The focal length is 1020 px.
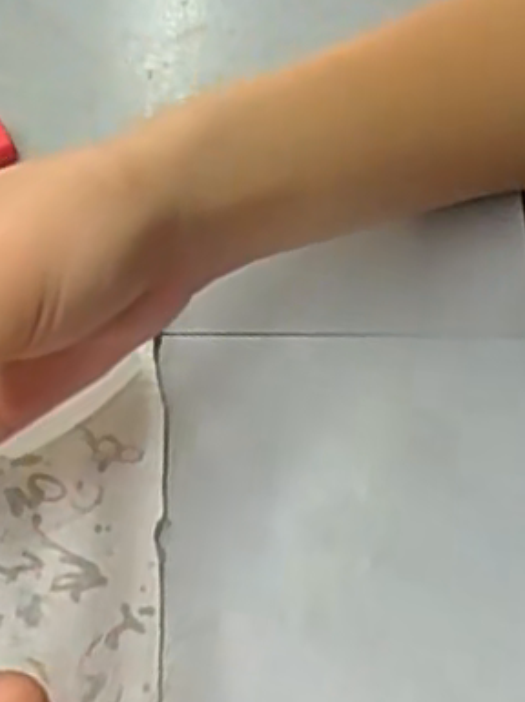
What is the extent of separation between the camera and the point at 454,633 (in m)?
0.296

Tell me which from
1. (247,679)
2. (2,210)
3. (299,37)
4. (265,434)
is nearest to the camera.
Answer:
(2,210)

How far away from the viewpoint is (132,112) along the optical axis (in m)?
0.377

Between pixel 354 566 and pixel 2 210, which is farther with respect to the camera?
pixel 354 566

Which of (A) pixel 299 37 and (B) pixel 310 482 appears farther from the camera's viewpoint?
(A) pixel 299 37

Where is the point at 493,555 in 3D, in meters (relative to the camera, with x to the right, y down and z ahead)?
(0.066, 0.057, 0.303)

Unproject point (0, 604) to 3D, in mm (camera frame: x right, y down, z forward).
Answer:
(-74, 70, 303)

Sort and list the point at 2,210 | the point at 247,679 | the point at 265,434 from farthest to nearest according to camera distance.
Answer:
1. the point at 265,434
2. the point at 247,679
3. the point at 2,210

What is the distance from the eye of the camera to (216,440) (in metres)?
0.322

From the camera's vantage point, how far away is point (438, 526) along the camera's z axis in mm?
307

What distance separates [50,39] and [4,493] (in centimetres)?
18.3

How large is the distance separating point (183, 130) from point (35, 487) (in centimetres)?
12.5

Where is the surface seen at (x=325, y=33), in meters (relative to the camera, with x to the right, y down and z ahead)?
(0.026, -0.129, 0.401)

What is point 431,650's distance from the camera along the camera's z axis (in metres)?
0.295

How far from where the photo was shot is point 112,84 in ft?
1.253

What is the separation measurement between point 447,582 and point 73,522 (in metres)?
0.110

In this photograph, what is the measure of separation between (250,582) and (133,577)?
3.3 centimetres

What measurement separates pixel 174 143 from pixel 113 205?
30 millimetres

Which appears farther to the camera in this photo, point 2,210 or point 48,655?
point 48,655

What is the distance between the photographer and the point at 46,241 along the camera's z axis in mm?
223

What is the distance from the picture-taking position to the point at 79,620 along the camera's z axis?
0.985ft

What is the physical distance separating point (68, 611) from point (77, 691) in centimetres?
2.1

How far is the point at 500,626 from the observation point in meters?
0.295
